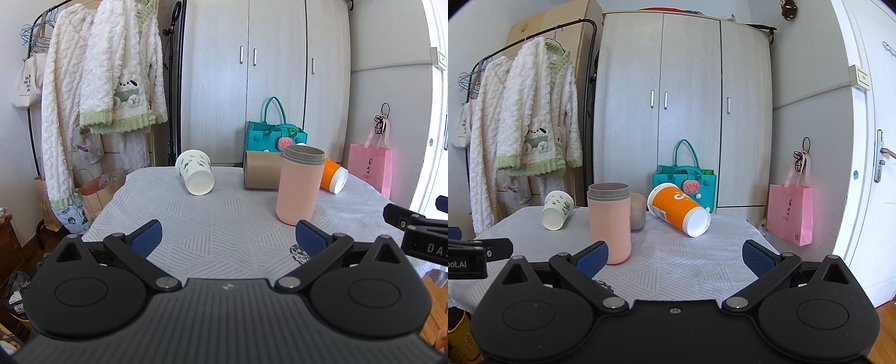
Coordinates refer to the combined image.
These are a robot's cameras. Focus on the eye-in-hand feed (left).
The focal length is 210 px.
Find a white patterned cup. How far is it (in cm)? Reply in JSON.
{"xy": [196, 172], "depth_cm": 36.4}
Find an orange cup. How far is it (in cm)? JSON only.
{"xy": [333, 177], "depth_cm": 39.3}
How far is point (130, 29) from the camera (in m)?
0.585
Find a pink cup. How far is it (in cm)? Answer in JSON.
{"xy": [298, 186], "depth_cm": 27.2}
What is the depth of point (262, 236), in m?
0.273
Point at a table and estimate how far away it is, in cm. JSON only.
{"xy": [210, 224], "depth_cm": 29.7}
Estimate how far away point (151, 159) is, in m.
1.183
